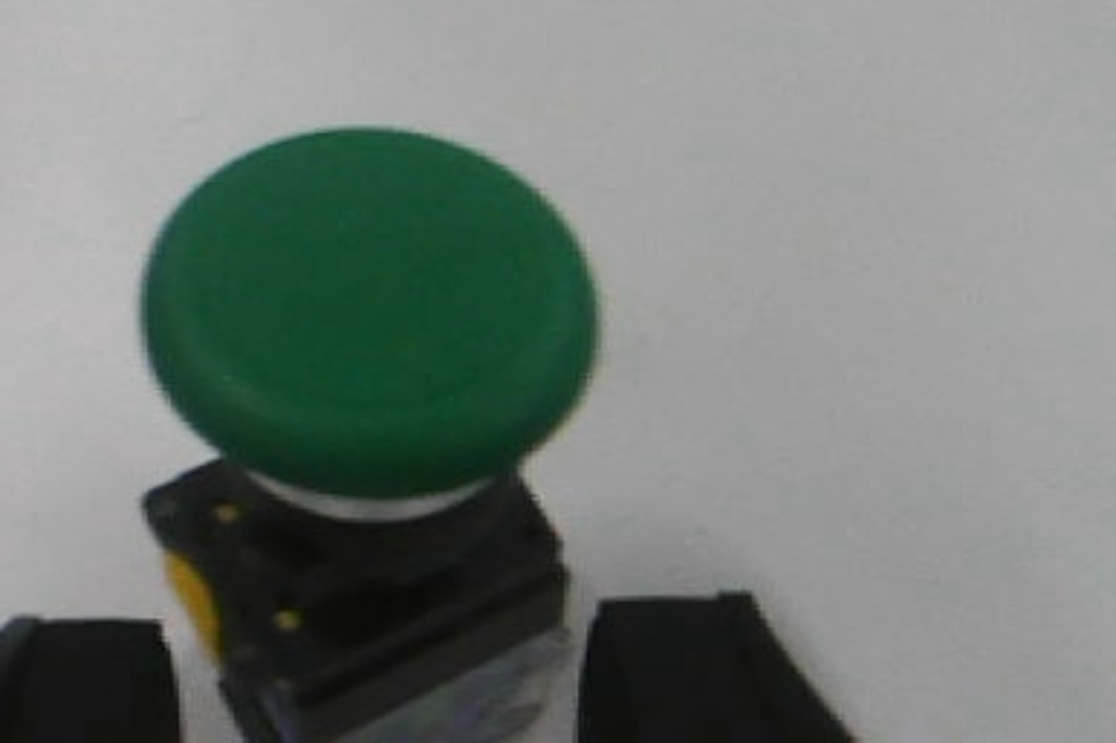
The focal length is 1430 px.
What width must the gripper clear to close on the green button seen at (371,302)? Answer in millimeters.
35 mm
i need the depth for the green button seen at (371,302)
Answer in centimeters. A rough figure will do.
Estimated at 11 cm.
